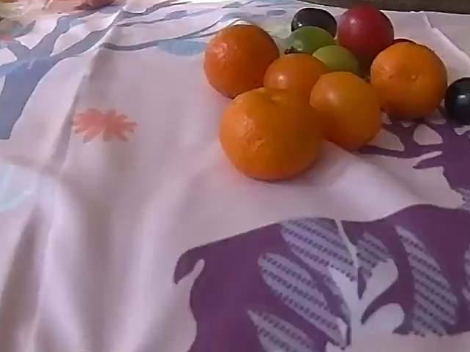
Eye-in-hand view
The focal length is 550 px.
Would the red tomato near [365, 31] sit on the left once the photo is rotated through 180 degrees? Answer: Yes
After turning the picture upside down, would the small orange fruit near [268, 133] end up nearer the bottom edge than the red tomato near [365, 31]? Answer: No
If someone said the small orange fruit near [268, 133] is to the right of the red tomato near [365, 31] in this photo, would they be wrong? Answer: Yes
